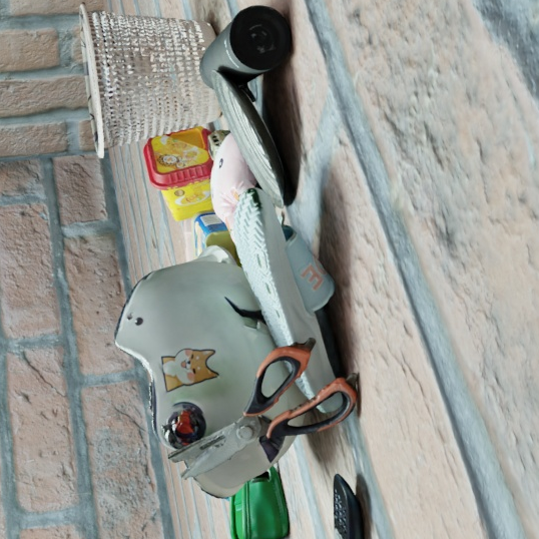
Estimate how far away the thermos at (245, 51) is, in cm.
108.2
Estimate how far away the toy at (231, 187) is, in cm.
120.2
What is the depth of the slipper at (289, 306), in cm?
93.8
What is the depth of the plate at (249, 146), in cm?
106.7
